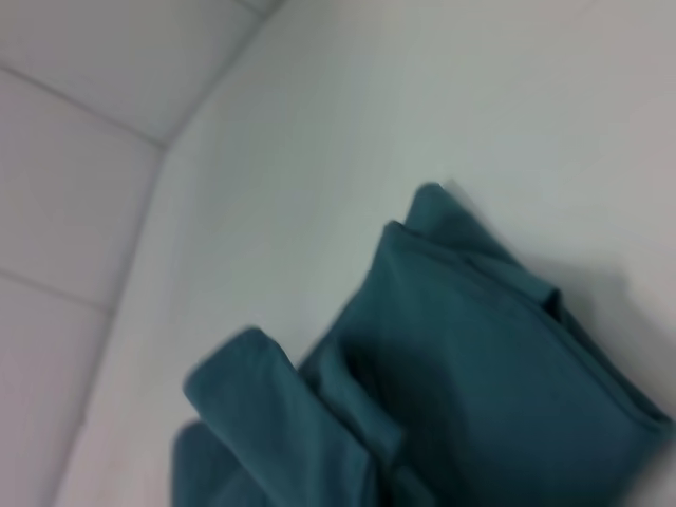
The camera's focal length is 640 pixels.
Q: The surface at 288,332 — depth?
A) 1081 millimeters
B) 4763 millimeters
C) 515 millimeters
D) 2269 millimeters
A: C
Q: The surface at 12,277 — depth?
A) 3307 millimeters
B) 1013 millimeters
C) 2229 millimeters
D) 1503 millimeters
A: B
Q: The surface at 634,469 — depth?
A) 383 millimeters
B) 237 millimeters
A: B
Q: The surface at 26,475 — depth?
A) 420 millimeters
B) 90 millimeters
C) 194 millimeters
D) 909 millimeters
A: D
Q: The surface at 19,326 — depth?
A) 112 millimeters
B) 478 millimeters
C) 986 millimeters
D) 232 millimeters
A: C
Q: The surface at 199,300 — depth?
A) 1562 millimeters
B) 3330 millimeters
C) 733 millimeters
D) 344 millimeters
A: C
